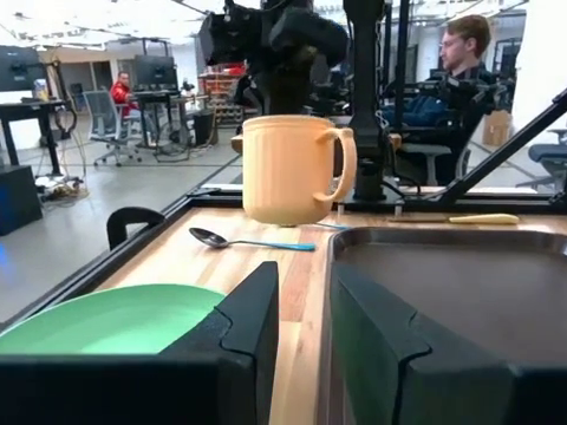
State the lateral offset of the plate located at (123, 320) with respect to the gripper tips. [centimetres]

17 centimetres to the left to line up with the plate located at (123, 320).

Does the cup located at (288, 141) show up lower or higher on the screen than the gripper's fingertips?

The cup located at (288, 141) is higher in the image.

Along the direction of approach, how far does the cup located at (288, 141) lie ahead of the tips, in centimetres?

Close to 22 centimetres.

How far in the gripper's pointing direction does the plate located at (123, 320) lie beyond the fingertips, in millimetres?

Roughly 247 millimetres ahead of the tips.

